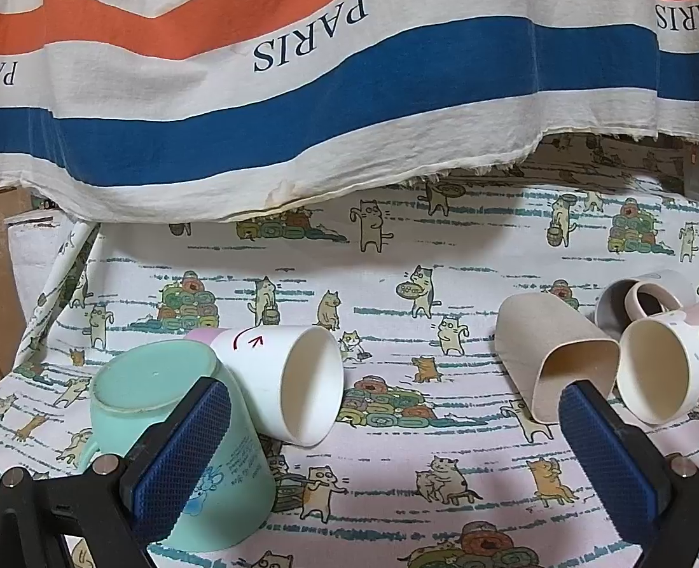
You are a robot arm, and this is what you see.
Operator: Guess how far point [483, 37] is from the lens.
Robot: 22.7 centimeters.
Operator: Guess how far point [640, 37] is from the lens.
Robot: 23.1 centimeters.
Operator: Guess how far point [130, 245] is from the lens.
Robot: 39.1 centimeters.
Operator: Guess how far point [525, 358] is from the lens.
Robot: 25.8 centimeters.
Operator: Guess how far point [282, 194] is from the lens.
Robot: 29.5 centimeters.
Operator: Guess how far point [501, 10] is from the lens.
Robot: 22.0 centimeters.
